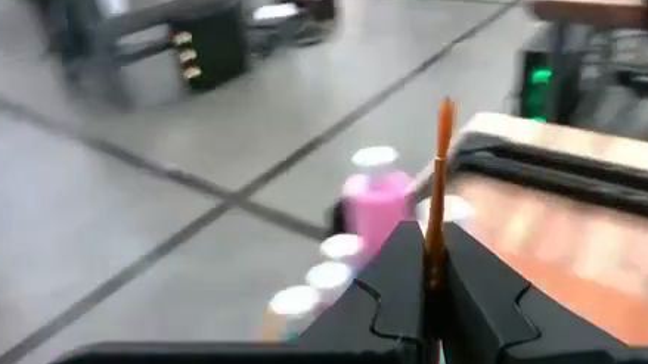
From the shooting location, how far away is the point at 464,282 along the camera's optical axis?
0.074 meters

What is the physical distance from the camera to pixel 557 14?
1.361 m

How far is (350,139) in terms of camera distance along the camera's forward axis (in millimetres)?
2520

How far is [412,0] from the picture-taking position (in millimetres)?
4759

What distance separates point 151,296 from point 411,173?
45.93 inches

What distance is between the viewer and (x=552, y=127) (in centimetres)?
69.8

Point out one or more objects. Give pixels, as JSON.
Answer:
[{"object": "brush", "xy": [434, 204]}]

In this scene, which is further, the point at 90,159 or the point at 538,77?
the point at 90,159

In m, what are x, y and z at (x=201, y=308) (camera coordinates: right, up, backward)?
(-0.401, -0.422, -1.662)

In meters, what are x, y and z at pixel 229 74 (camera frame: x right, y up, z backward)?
(-0.630, 0.734, -3.339)

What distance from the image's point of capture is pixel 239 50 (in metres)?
3.340

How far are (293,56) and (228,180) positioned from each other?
1.681m

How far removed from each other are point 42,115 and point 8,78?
3.274 ft

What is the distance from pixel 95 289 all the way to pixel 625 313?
5.954ft

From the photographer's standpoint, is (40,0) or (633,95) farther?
(40,0)

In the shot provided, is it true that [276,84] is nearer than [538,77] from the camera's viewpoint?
No

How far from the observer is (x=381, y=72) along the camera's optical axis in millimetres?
3225

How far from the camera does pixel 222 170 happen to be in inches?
95.13
